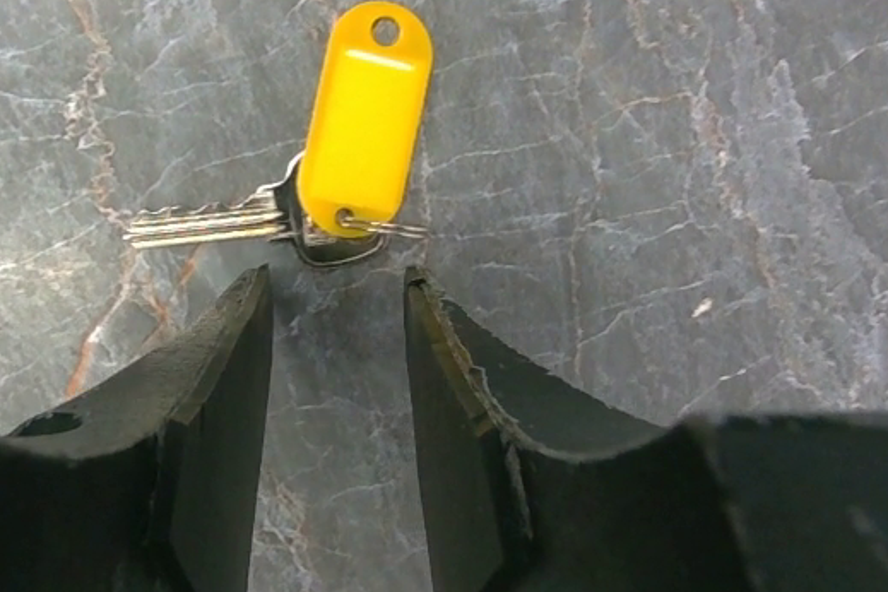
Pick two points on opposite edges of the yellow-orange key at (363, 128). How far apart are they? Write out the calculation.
True span ≈ 4.7 cm
Endpoints: (357, 236), (371, 2)
Span in the image = √((371 − 357)² + (236 − 2)²) = 234 px
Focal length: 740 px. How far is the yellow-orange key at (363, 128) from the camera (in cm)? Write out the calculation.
Depth = focal length × true span / span in the image = 740 × 4.7 / 234 = 14.9 cm
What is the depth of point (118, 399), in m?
0.083
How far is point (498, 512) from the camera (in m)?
0.062
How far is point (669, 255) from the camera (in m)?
0.172
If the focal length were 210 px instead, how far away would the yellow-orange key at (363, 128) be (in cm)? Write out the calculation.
Depth = focal length × true span / span in the image = 210 × 4.7 / 234 = 4.2 cm
